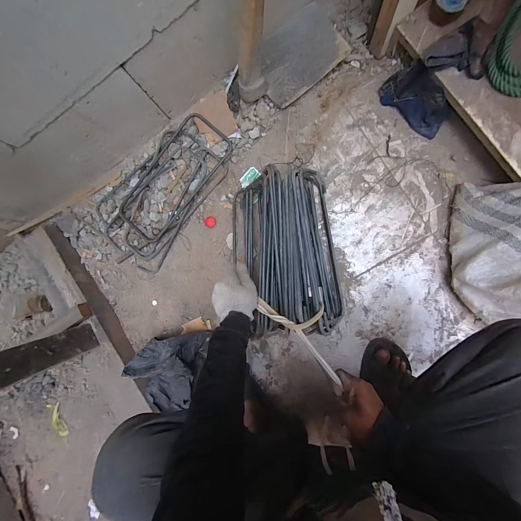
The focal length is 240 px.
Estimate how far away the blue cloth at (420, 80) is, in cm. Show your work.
Opposite edges: (473, 20), (399, 112)
Physical span: about 25.9 cm
Apparent span = sqrt((473 - 399)^2 + (112 - 20)^2) = 118 px
Depth = focal length * physical span / apparent span = 240 * 25.9 / 118 = 52.7 cm
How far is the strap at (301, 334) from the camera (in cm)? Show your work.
Opposite edges: (258, 299), (342, 389)
Physical span: about 23.9 cm
Apparent span = sqrt((342 - 258)^2 + (389 - 299)^2) = 123 px
Depth = focal length * physical span / apparent span = 240 * 23.9 / 123 = 46.6 cm
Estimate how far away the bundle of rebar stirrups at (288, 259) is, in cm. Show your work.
Opposite edges: (285, 165), (310, 332)
Physical span: about 39.5 cm
Apparent span = sqrt((310 - 285)^2 + (332 - 165)^2) = 169 px
Depth = focal length * physical span / apparent span = 240 * 39.5 / 169 = 56.1 cm
